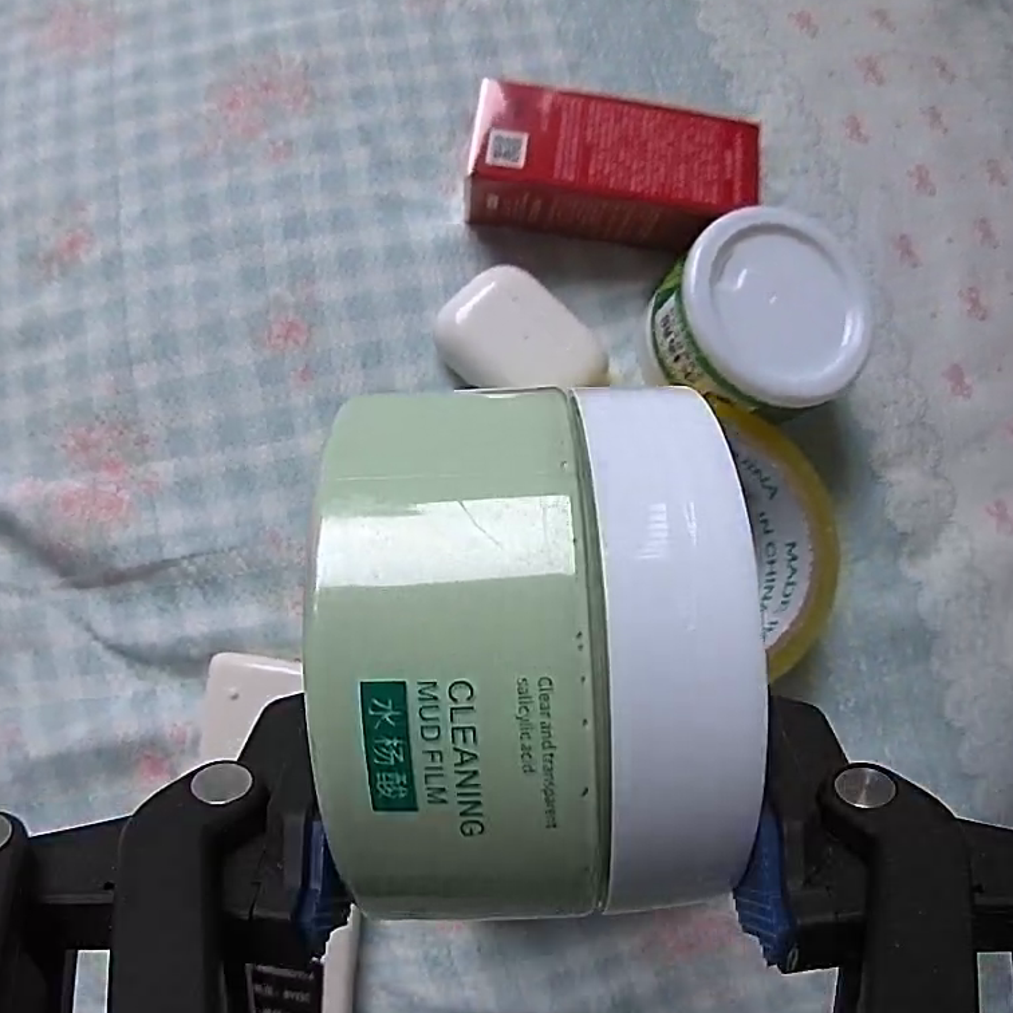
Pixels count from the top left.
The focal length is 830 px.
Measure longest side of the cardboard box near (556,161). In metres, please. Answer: 0.102 metres.
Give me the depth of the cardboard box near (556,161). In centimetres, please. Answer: 27.5 centimetres.
